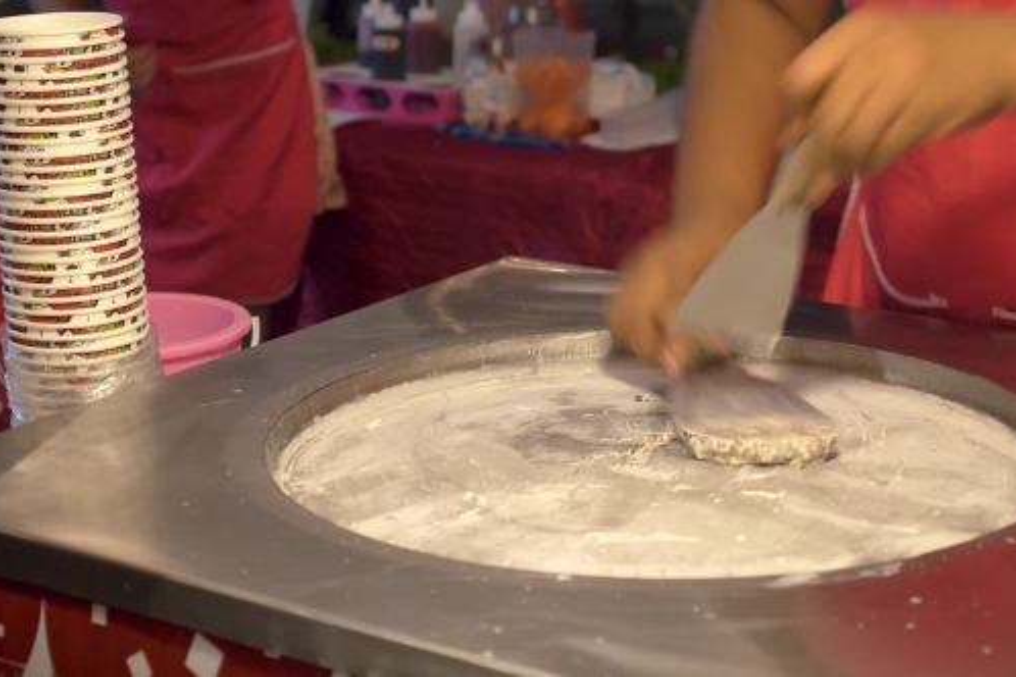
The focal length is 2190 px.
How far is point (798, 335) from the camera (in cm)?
156.1
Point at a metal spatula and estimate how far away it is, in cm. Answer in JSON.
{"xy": [753, 272], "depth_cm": 139.4}
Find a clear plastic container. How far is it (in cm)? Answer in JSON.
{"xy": [553, 80], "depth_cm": 272.0}
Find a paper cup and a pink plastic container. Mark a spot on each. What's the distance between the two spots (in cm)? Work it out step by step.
Paper cup: pixel (74, 264), depth ≈ 146.1 cm
Pink plastic container: pixel (390, 98), depth ≈ 285.3 cm
Gap in the image plane ≈ 27.6 cm
Depth gap = 285.3 − 146.1 = 139.2 cm
Total distance = √(gap in the image plane² + depth gap²) = √(27.6² + 139.2²) = 141.9 cm
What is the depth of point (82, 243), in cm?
146.1
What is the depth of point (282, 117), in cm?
255.6
